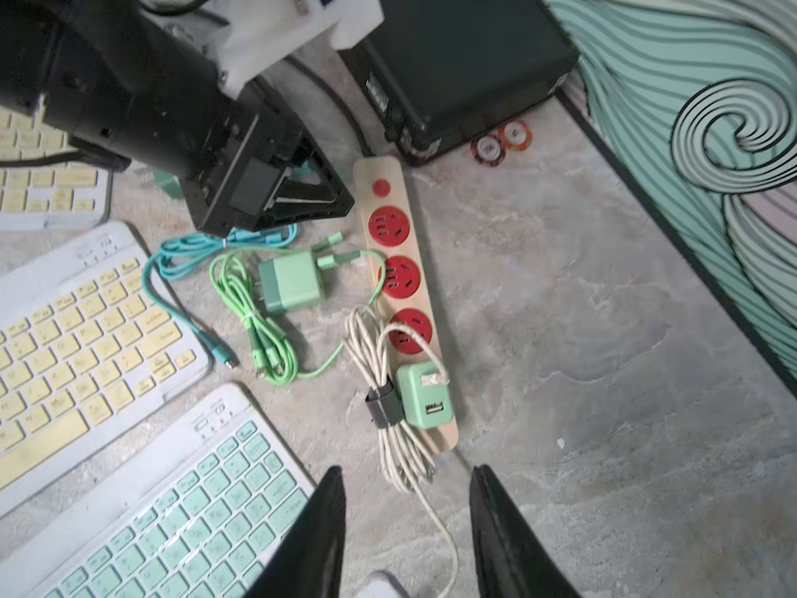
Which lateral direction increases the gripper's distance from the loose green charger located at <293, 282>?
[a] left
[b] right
b
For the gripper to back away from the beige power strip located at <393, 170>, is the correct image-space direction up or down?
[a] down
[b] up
a
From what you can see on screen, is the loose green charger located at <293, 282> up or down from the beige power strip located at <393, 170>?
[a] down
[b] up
a
